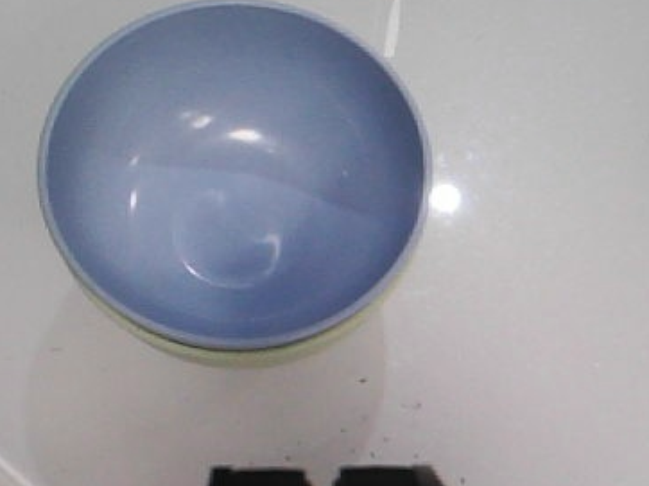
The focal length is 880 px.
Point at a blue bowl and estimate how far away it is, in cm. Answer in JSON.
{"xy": [233, 155], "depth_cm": 36.2}
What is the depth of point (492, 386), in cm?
34.9
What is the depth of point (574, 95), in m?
0.412
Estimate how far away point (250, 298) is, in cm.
34.5
